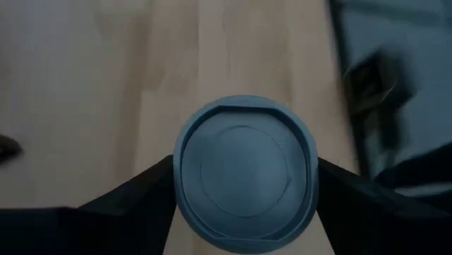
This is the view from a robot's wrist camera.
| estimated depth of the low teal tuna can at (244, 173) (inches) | 4 |
